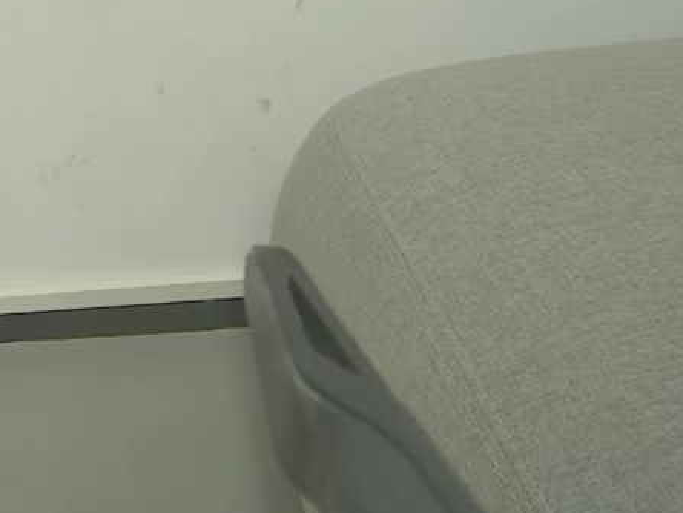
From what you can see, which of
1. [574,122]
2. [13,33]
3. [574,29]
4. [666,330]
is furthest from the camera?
[574,29]

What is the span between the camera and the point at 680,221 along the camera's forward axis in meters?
0.359

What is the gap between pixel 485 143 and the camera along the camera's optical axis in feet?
1.405

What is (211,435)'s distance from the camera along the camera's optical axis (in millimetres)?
685

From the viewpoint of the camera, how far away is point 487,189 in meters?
0.397

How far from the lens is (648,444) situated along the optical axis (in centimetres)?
27.5

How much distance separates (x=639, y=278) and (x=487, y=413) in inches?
3.22

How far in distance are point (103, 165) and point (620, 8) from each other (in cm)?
45.3

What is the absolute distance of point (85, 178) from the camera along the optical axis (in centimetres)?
66.5

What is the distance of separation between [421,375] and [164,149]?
1.335ft

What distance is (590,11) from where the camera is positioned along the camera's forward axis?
2.248ft

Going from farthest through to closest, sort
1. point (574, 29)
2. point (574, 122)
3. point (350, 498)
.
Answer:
point (574, 29) → point (574, 122) → point (350, 498)

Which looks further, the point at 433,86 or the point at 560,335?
the point at 433,86

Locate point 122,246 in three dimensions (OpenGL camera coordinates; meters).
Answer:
(-0.212, 0.010, -0.712)

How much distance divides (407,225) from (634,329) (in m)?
0.121

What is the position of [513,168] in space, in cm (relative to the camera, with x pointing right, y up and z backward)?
(8.1, 4.4, -40.7)

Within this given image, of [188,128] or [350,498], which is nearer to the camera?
[350,498]

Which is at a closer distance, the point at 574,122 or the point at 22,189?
the point at 574,122

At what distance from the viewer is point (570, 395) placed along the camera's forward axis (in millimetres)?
297

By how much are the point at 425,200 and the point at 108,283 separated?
42.9 cm

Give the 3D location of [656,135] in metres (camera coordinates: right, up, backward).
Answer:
(0.148, 0.059, -0.416)

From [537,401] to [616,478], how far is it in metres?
0.039

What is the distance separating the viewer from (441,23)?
2.169 feet
